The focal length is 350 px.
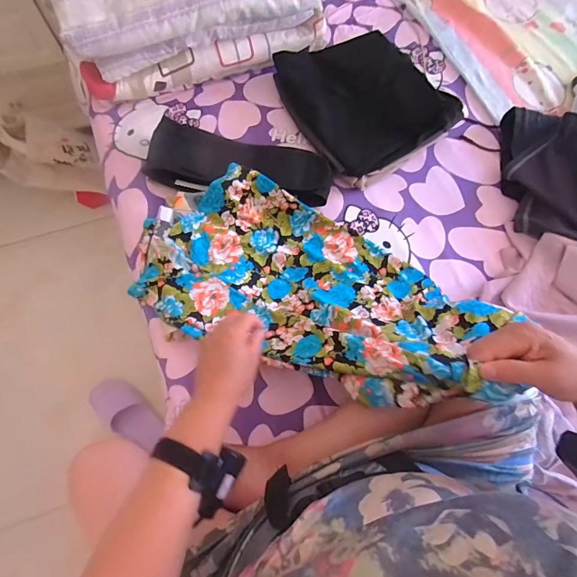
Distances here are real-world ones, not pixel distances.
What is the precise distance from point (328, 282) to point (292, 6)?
56.9 centimetres

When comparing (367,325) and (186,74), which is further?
(186,74)

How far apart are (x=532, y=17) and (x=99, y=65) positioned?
110.3cm

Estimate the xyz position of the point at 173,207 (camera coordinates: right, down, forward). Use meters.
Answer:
(-0.223, -0.157, 0.683)

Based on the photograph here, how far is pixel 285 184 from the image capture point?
0.661 metres

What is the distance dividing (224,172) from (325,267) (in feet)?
0.883

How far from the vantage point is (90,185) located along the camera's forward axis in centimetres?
112.8

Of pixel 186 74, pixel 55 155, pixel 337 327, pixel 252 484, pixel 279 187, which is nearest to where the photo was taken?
pixel 252 484

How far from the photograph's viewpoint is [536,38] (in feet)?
3.044

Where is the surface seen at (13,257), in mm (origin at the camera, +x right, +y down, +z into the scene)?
(-929, -104, 1195)

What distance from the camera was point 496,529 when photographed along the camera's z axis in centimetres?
23.6

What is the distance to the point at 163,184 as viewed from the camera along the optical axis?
27.14 inches

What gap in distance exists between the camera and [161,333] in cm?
60.4

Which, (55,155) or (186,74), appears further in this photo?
(55,155)

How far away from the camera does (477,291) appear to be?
624 mm

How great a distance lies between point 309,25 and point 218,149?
0.384m

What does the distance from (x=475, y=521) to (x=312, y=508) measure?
137 mm

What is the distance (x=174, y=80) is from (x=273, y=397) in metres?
0.689

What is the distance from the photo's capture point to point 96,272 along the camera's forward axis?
1291 mm

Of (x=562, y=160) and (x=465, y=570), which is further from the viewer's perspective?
(x=562, y=160)

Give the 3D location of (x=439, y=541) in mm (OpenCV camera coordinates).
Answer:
(101, 169, 236)

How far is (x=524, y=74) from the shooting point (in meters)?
0.837

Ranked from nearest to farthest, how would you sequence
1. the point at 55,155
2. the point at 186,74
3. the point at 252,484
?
the point at 252,484 → the point at 186,74 → the point at 55,155
